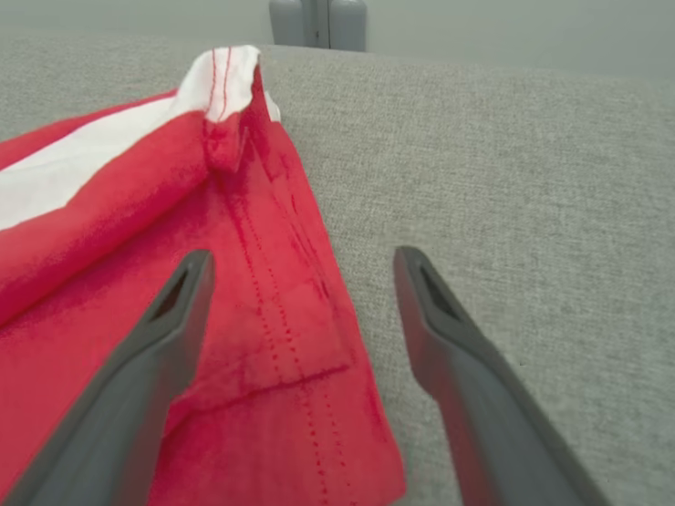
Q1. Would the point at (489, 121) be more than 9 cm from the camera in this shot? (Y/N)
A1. Y.

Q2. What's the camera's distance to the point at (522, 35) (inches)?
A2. 18.1 in.

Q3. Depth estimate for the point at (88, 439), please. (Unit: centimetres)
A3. 6.0 cm.

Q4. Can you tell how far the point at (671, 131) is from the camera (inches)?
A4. 8.0 in.

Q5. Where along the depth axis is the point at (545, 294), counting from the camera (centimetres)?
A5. 15.6 cm.

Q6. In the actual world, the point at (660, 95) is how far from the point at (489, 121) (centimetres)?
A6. 8.6 cm.

